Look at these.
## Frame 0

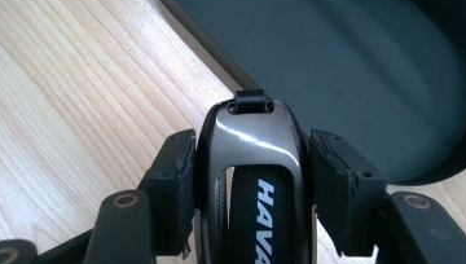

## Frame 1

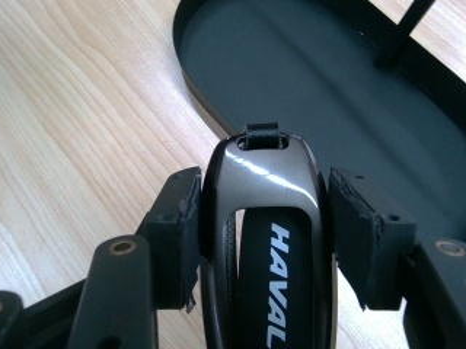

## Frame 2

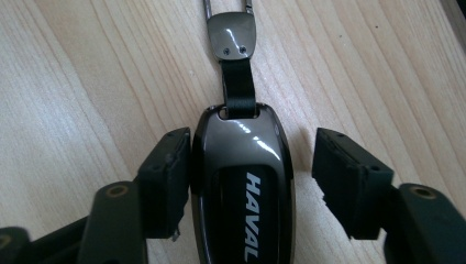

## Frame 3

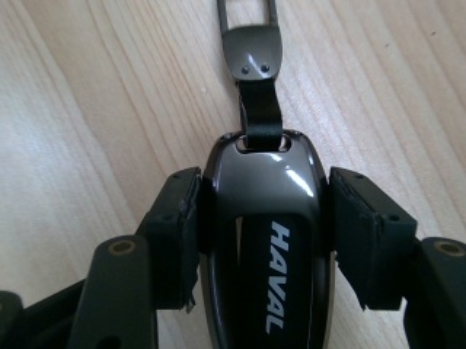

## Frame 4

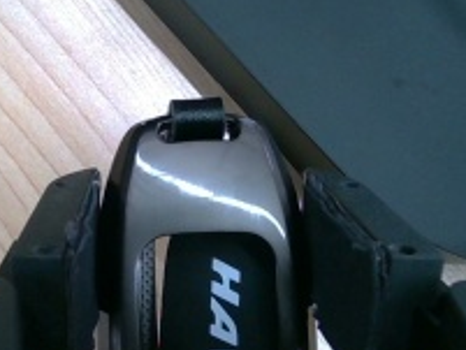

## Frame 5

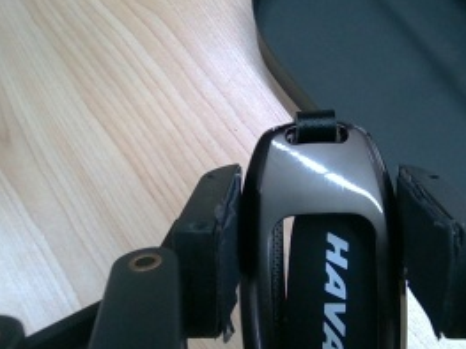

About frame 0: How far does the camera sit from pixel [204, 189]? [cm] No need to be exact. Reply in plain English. Looks like 9 cm.
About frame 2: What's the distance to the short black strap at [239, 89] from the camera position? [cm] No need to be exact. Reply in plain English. About 8 cm.
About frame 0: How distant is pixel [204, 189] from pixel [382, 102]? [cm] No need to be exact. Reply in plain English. I get 17 cm.
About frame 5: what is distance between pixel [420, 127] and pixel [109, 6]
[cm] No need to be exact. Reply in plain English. That's roughly 23 cm.
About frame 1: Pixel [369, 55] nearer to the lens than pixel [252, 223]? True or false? False.
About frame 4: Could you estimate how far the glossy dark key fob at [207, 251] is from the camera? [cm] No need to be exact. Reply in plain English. That's 9 cm.
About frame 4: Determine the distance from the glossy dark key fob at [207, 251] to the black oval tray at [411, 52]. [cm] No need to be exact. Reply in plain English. Best guess: 14 cm.
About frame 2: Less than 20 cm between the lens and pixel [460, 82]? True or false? True.
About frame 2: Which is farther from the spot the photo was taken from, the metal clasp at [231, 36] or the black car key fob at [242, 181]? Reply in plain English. It would be the metal clasp.
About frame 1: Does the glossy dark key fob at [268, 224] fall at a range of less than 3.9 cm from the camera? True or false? False.
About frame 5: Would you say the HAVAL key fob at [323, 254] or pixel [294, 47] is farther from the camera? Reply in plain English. I think pixel [294, 47].
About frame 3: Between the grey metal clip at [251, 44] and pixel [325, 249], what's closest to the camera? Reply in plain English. That would be pixel [325, 249].
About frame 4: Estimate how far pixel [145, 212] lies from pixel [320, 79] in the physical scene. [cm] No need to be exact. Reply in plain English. I get 12 cm.
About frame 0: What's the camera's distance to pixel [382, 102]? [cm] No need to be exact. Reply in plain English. It's roughly 21 cm from the lens.
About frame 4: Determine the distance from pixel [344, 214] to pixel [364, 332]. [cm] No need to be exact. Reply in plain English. Close to 2 cm.
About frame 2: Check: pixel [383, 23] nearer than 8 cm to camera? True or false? False.
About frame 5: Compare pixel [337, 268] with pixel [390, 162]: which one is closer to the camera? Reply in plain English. It's pixel [337, 268].
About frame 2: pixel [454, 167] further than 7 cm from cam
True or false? True.
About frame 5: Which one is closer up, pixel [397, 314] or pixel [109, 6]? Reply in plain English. Pixel [397, 314], by the look of it.
